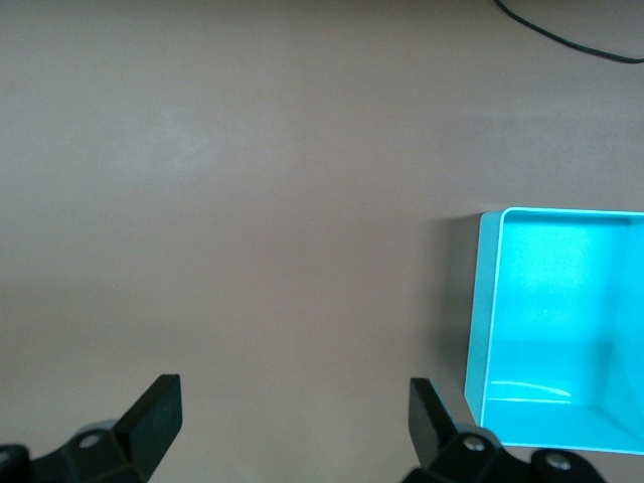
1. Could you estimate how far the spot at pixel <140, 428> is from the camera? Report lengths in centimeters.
11.6
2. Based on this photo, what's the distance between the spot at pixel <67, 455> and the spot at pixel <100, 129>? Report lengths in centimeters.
60.4
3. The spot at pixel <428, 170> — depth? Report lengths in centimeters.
57.8
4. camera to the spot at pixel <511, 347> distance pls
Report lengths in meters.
0.608
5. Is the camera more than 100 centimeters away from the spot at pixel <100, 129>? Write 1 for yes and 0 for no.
0
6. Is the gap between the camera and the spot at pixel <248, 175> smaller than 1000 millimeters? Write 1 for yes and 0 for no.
1
